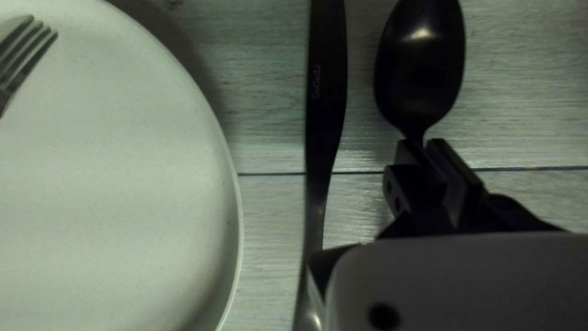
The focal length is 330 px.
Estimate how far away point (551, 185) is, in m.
0.176
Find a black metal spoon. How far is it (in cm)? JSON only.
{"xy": [421, 51], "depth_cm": 14.6}
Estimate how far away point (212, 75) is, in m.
0.185
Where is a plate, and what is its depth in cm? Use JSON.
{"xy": [121, 218], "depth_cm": 19.7}
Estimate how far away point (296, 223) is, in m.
0.191
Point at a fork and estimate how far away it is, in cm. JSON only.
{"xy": [27, 41], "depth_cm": 18.2}
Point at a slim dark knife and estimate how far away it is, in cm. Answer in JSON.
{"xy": [327, 39], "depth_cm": 17.5}
